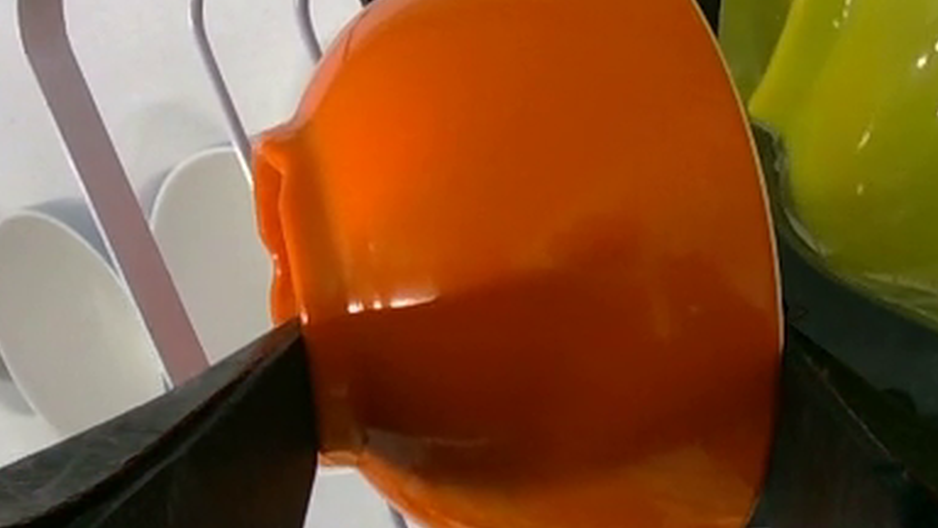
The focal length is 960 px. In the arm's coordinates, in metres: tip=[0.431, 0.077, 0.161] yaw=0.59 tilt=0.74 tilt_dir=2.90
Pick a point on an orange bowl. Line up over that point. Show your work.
Orange bowl: pixel (514, 204)
Spot straight below the gripper: (539, 344)
Offset right in the picture ≈ 0.006 m, ignoring height (the point only appears left of the landing spot because of the viewpoint)
Offset up in the picture ≈ 0.029 m
Picture right, in the arm's axes = (cos(yaw), sin(yaw)) = (cos(0.59), sin(0.59)) = (0.831, 0.556)
Picture up, in the arm's axes = (-sin(yaw), cos(yaw)) = (-0.556, 0.831)
Move = offset right · picture right + offset up · picture up = 0.006 · (0.831, 0.556) + 0.029 · (-0.556, 0.831) = (-0.011, 0.027) m
Target = tip + move = (0.431, 0.077) + (-0.011, 0.027) = (0.420, 0.104) m
Distance to move = √((-0.011)² + 0.027²) = 0.029 m
Lined up before moving (within 0.02 m)? 0.029 ≥ 0.02, so no
